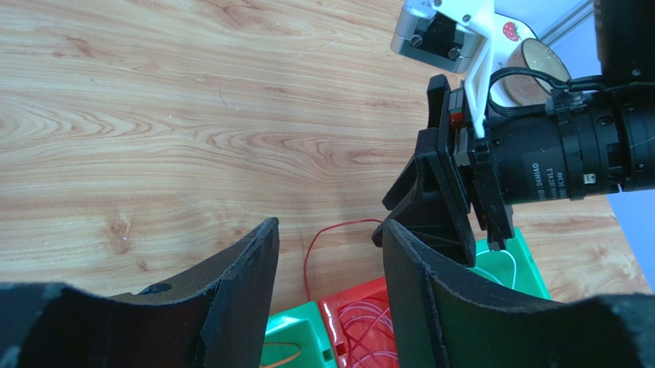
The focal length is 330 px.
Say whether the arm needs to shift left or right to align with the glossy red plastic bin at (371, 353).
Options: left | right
right
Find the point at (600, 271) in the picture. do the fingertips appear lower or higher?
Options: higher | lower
higher
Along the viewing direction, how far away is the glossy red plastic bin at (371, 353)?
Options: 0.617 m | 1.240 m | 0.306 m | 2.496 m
0.306 m
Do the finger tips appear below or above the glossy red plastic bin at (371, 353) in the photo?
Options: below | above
above
